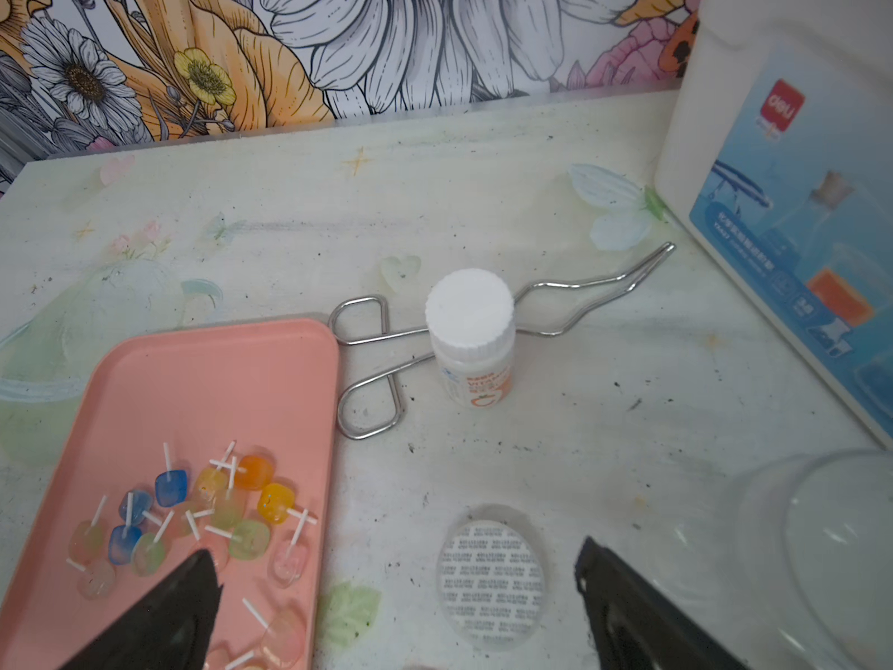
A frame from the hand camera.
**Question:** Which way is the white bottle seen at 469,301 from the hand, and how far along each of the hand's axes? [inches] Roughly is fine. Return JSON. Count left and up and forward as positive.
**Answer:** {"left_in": -1, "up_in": 1, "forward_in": 4}

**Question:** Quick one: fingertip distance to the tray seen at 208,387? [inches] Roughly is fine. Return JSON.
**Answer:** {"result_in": 10}

